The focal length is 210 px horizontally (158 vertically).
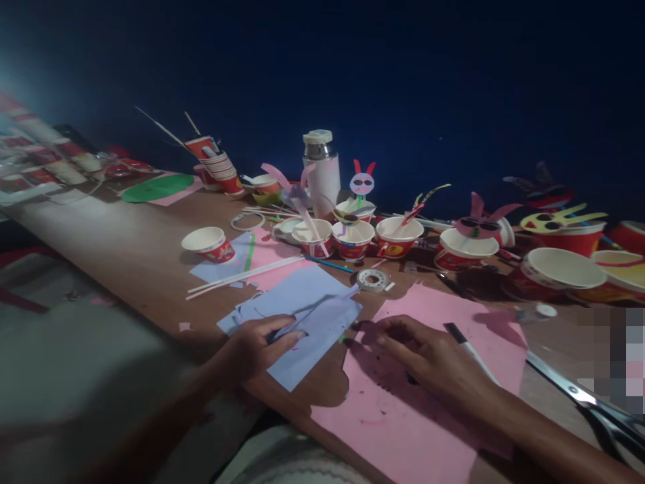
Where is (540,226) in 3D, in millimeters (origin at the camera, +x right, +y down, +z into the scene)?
(334, -31, 318)

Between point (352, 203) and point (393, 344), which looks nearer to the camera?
point (393, 344)

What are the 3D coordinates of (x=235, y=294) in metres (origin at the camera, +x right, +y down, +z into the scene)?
(-0.154, 0.124, 0.374)

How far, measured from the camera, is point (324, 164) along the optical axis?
1.238ft

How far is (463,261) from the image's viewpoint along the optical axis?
0.322 m

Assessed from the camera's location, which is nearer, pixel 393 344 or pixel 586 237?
pixel 393 344

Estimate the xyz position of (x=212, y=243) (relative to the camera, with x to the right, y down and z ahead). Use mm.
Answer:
(-197, 3, 379)

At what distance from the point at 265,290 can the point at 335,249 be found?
162mm

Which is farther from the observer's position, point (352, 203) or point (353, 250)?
point (352, 203)

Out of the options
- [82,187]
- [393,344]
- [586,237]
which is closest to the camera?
[393,344]

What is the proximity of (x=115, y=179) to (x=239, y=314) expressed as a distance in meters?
1.023

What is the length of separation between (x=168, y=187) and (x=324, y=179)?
26.90 inches

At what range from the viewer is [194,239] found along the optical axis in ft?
1.266

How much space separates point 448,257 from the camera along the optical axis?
332 millimetres

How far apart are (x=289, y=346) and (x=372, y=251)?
0.258 meters

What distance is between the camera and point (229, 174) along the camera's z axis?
606mm

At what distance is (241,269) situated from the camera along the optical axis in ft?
1.374

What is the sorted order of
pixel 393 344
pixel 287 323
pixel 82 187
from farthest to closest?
1. pixel 82 187
2. pixel 287 323
3. pixel 393 344

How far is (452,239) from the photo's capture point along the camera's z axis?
0.319 metres

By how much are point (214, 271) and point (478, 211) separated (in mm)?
459

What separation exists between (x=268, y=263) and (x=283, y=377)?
239mm

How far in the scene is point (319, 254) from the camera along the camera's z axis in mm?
398

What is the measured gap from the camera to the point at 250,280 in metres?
0.395
